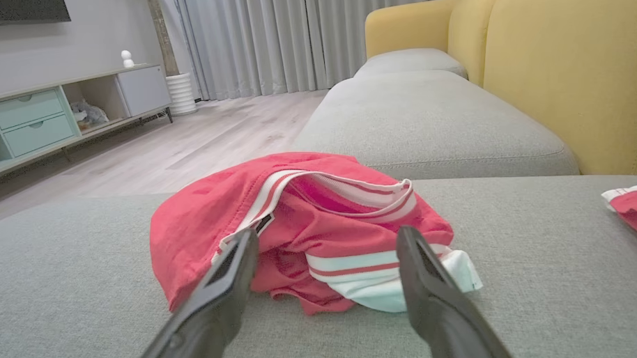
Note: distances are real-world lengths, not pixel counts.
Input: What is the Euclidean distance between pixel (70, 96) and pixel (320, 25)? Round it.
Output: Approximately 2.2 m
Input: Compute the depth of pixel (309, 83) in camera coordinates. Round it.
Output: Approximately 3.7 m
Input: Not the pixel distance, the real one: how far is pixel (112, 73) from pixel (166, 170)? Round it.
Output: Approximately 1.1 m
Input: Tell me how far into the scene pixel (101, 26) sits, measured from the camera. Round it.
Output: Approximately 2.8 m
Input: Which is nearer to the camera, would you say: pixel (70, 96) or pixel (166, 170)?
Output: Pixel (166, 170)
